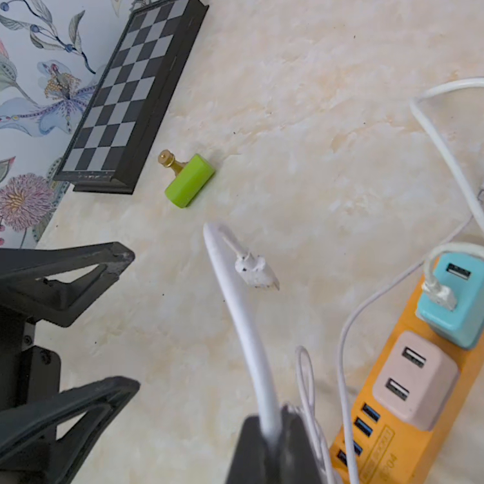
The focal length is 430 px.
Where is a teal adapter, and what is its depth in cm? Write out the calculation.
Location: (462, 272)
Edges: (441, 336), (477, 259)
Apparent size = √((477 - 441)² + (336 - 259)²) = 85 px
Actual size ≈ 4.4 cm
Distance = focal length × actual size / apparent size = 430 × 4.4 / 85 = 22.3 cm
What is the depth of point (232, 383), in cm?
37.6
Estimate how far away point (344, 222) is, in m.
0.382
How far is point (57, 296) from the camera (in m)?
0.228
